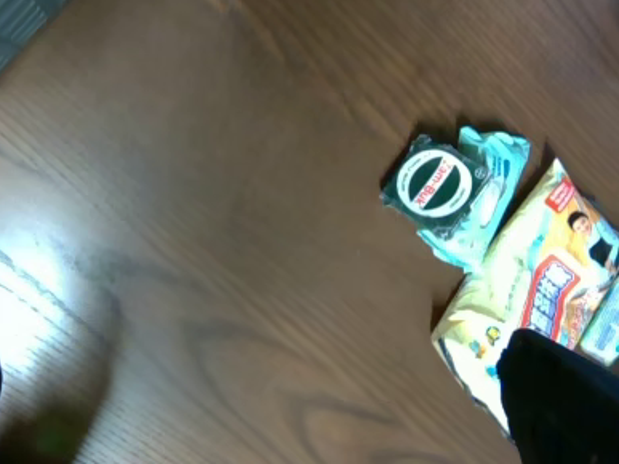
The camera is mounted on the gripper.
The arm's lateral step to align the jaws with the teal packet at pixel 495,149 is 8 inches right.
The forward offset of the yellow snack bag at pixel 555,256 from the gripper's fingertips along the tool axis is 11 inches.
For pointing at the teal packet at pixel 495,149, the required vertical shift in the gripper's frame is down.
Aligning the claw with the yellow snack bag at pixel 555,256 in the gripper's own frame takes 10 inches right and 7 inches down.
